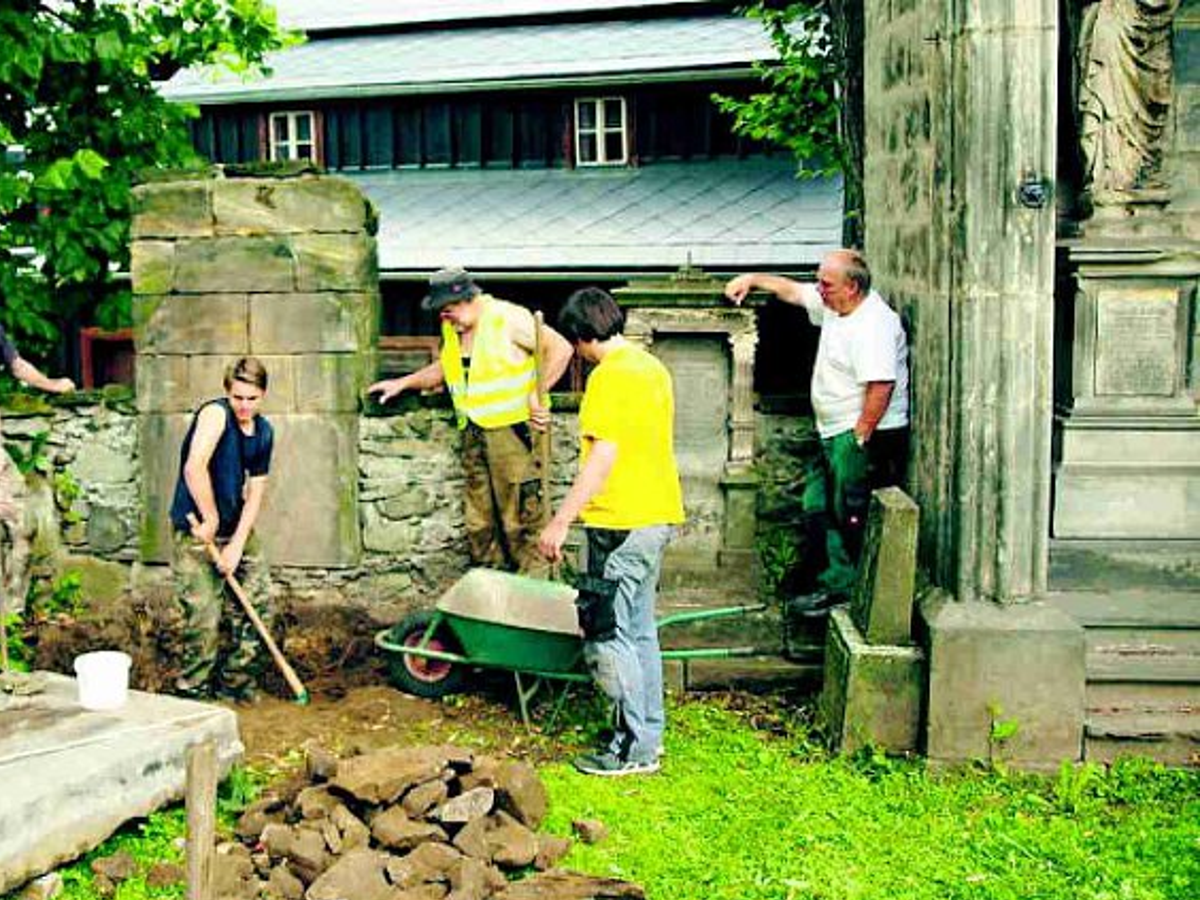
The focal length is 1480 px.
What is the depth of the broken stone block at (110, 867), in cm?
538.3
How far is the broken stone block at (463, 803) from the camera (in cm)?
548.4
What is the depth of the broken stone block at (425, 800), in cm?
550.0
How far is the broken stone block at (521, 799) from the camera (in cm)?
577.0
